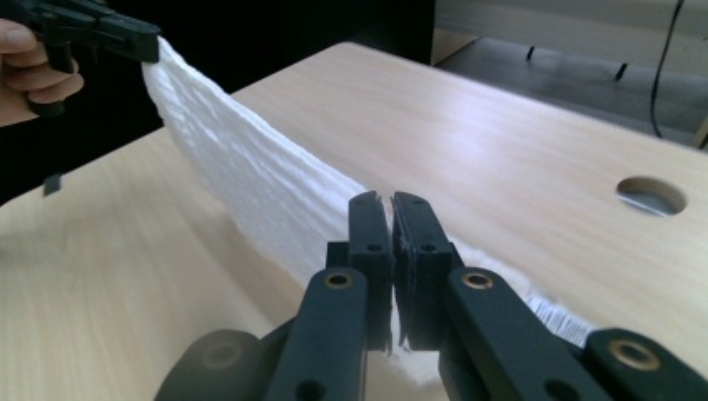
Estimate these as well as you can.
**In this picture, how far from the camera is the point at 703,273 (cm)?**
26.0

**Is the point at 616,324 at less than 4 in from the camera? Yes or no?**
no

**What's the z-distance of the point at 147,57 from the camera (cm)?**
27.5

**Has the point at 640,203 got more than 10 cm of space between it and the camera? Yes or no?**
yes

